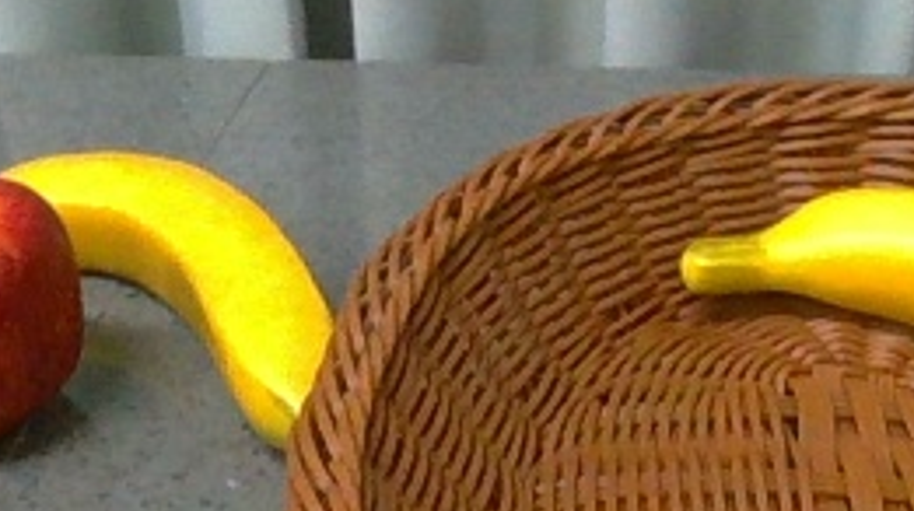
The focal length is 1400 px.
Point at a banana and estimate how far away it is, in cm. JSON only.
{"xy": [159, 222], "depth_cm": 42.2}
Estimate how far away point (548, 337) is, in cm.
38.6
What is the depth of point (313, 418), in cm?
29.0
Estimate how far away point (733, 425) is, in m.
0.372
